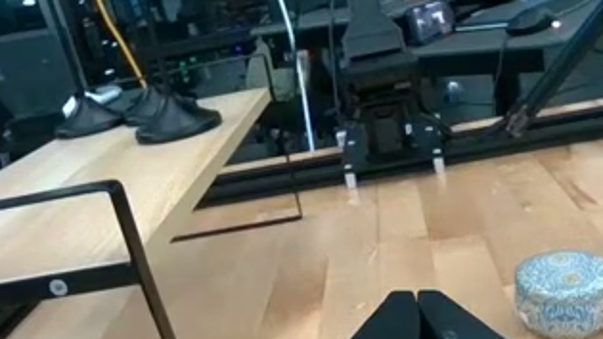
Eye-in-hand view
**If I'm looking through this camera, how far away is the spot at pixel (452, 52) in mm? No need to be exact. Leave out the unit.**
1189

**With the spot at pixel (43, 177) as zero, what's the depth of the spot at pixel (416, 236) in mm? No need to be exact. Leave out the unit.**
112

**Which is farther from the spot the photo was taken from, the spot at pixel (148, 326) or the spot at pixel (25, 232)?**
spot at pixel (148, 326)

